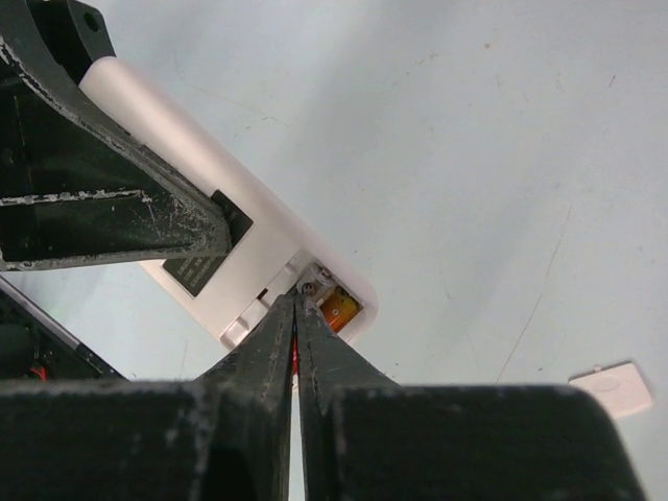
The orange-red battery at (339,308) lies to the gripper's right.
